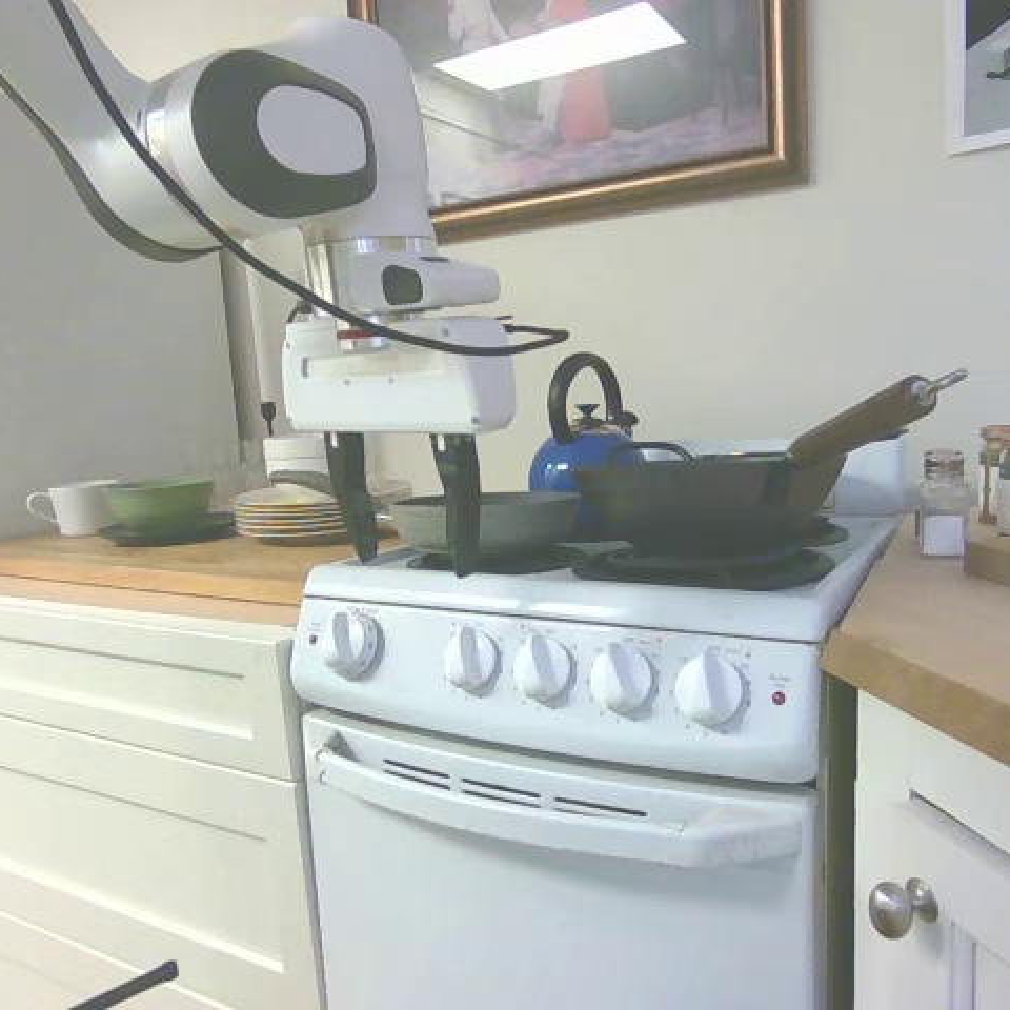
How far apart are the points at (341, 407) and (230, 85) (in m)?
0.22
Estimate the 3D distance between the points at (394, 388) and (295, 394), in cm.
10.6
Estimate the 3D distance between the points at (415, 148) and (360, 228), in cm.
6.5
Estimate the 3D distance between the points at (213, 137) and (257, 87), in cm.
3.5
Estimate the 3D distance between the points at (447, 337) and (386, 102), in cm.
15.1
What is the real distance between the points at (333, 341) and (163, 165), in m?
0.15
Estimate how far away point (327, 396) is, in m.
0.60
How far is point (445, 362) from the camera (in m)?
0.52
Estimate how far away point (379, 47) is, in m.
0.51
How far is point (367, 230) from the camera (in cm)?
52.0
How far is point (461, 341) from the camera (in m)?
0.50
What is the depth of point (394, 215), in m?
0.53
